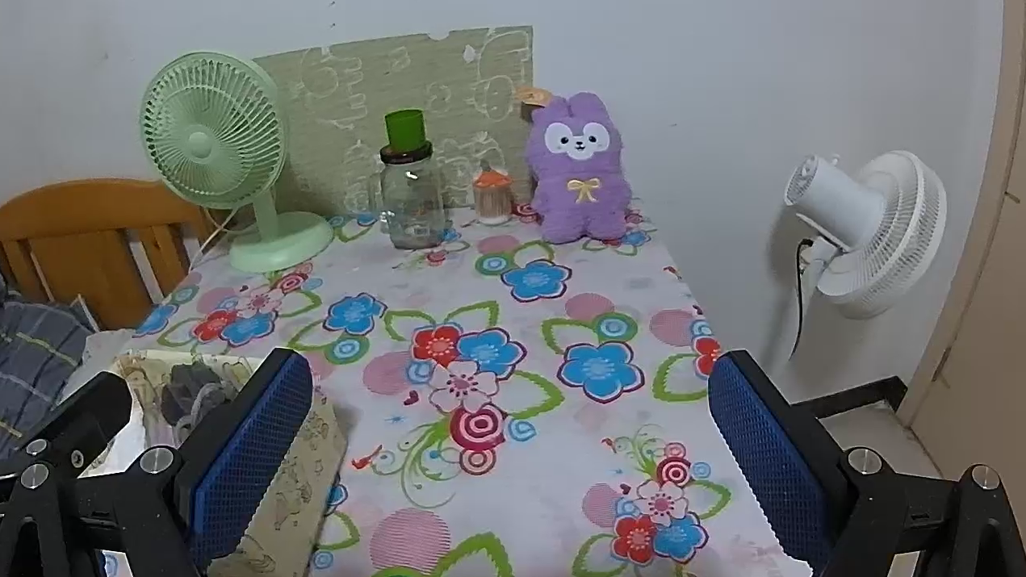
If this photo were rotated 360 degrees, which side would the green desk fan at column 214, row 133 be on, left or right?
left
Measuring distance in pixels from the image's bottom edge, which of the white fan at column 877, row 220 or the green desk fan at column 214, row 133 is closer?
the white fan
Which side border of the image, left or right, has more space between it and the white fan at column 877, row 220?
left
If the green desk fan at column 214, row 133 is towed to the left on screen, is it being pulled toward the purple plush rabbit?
no
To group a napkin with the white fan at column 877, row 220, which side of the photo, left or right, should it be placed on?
right
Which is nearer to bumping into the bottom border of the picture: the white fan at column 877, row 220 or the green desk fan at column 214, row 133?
the white fan
